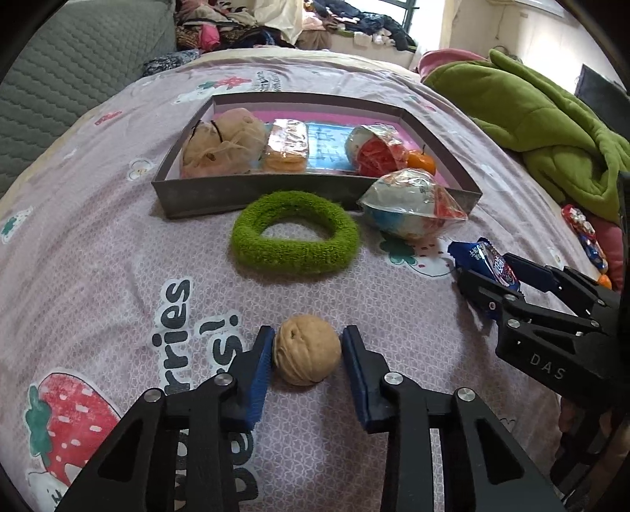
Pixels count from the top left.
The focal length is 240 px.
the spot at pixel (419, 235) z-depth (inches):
6
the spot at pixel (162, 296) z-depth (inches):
5
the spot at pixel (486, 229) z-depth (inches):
8
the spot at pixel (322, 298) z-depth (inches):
5
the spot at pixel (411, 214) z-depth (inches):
5
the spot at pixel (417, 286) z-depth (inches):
6
